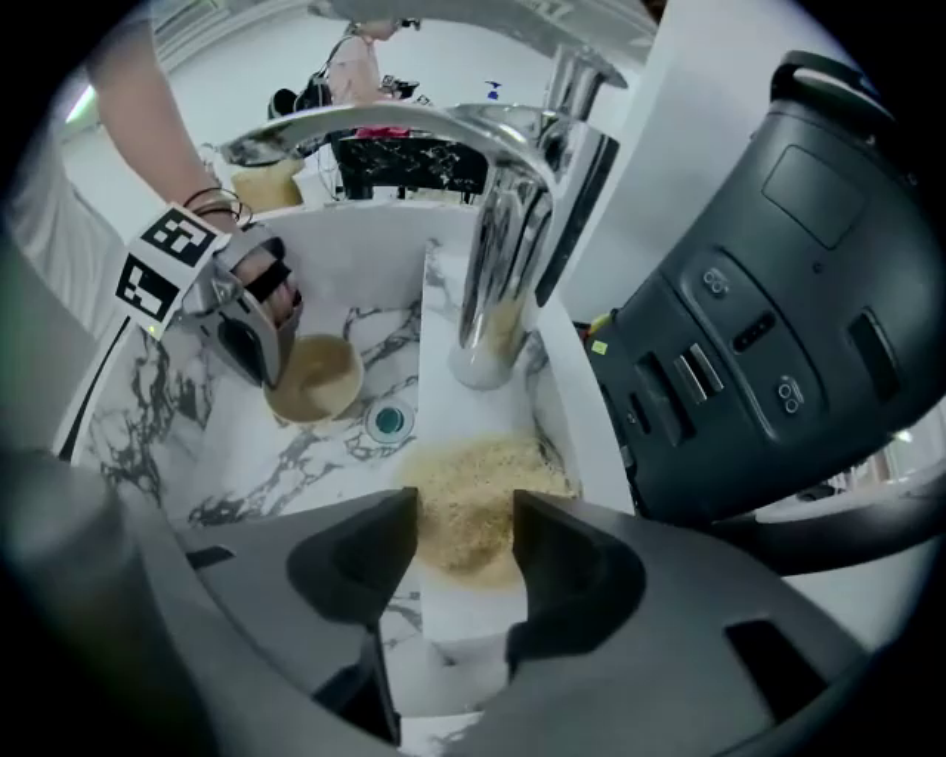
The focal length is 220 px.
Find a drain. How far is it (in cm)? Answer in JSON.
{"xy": [389, 422], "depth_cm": 27.8}
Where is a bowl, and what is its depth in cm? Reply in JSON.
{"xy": [322, 377], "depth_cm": 27.2}
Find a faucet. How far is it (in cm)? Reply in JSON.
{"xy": [529, 253], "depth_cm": 8.5}
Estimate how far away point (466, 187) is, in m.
0.540
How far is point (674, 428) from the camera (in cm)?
35.4
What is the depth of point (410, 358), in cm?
32.9
